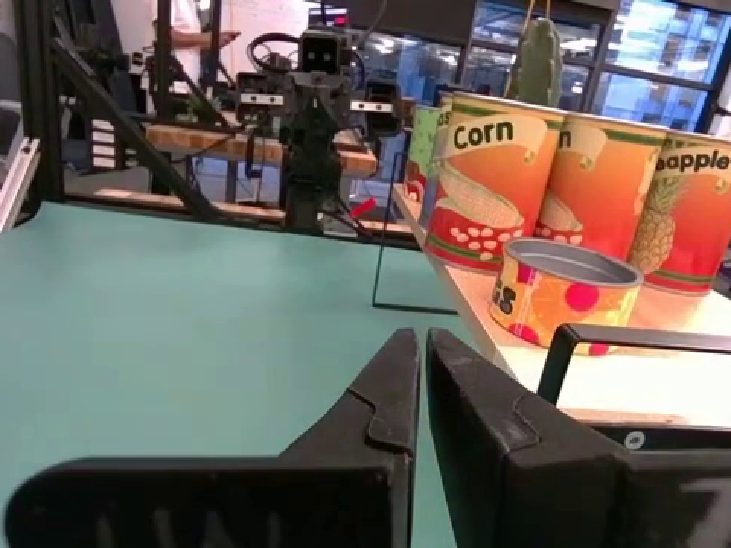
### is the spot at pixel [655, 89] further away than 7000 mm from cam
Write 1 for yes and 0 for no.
0

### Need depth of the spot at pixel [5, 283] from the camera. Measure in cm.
54.6 cm

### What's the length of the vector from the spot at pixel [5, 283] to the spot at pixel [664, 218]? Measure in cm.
62.8 cm

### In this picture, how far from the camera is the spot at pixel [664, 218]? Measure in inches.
11.9 in

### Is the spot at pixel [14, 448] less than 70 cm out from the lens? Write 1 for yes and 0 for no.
1

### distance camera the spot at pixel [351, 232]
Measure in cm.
86.2 cm

